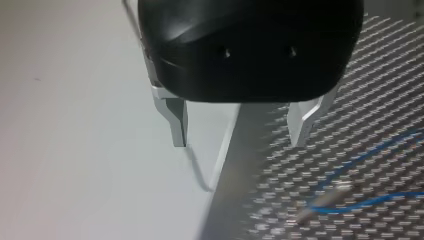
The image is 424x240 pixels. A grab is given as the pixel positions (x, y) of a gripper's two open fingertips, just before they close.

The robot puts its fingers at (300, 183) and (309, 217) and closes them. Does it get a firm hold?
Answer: No

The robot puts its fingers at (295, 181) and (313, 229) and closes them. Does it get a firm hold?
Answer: No

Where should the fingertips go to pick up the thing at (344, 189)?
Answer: [[327, 178], [331, 212]]

